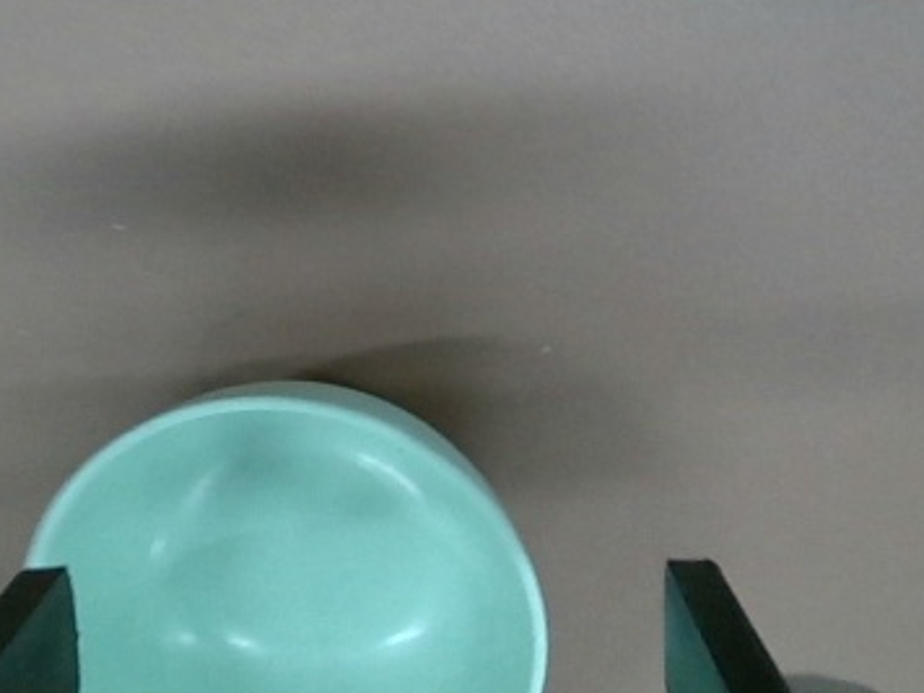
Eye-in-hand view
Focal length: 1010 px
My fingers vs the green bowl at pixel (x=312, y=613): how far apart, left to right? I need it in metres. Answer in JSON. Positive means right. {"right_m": -0.025}
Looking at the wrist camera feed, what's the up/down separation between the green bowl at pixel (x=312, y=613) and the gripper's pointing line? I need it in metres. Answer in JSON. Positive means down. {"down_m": 0.073}
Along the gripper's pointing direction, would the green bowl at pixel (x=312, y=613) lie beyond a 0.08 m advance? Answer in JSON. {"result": true}
